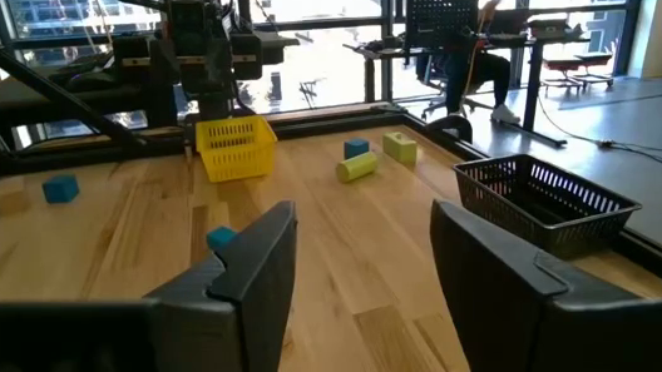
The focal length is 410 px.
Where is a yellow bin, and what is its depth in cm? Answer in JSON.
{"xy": [240, 159], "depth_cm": 59.3}
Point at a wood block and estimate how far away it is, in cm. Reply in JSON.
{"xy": [399, 145], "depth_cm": 64.8}
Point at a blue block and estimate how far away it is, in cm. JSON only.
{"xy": [62, 189], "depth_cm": 54.8}
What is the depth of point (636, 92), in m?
4.331
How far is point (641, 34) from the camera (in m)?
4.356
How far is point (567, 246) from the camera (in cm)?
37.8
